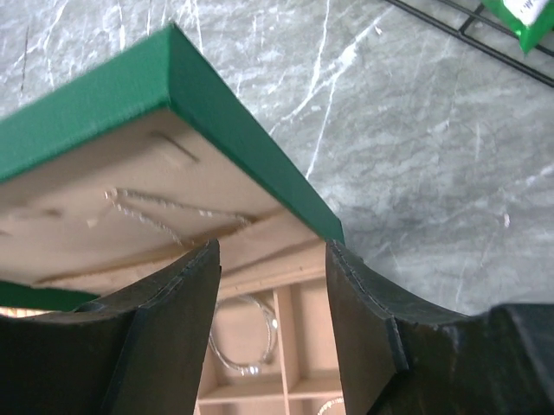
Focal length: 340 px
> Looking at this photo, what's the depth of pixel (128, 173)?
0.138 meters
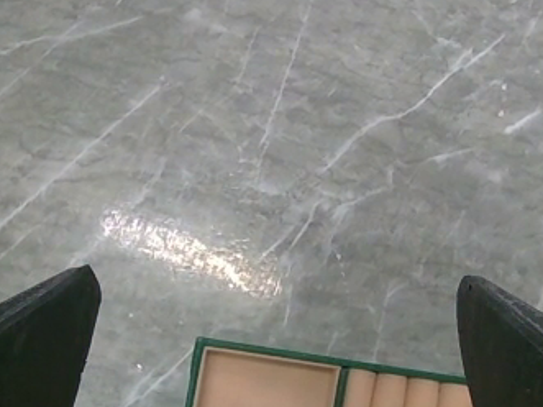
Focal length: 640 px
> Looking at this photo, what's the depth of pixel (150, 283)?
0.311 meters
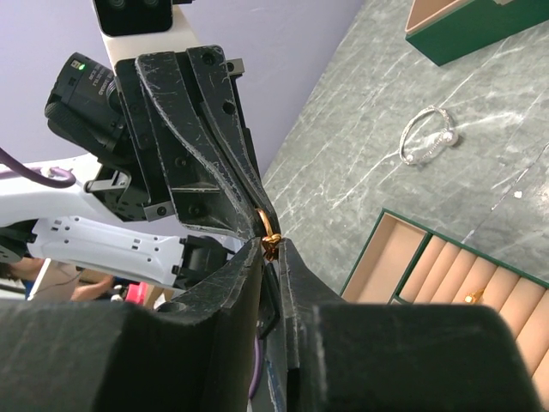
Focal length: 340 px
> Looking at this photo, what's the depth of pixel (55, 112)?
0.239 meters
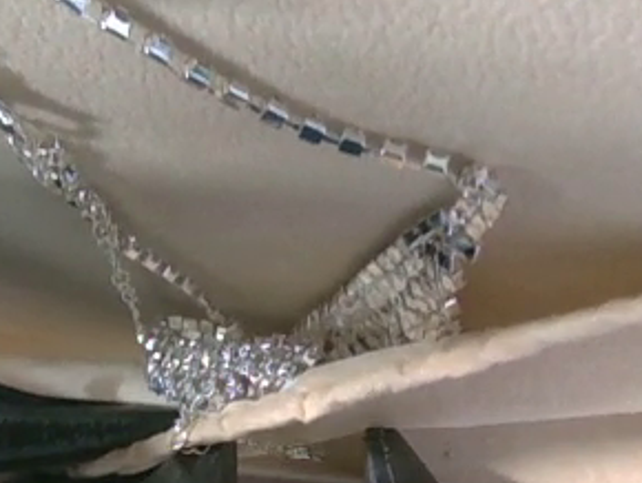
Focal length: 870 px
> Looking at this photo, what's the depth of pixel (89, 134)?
0.092 meters
